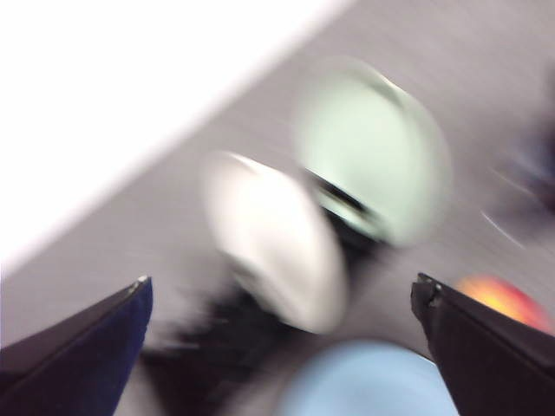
Which way and how far, on each of its three axes, should the hand travel to reach the blue plate at 368,382 (cm)? It may not be in the frame, in which case answer NOT_FOUND.

right 9.0 centimetres; down 24.7 centimetres; forward 21.2 centimetres

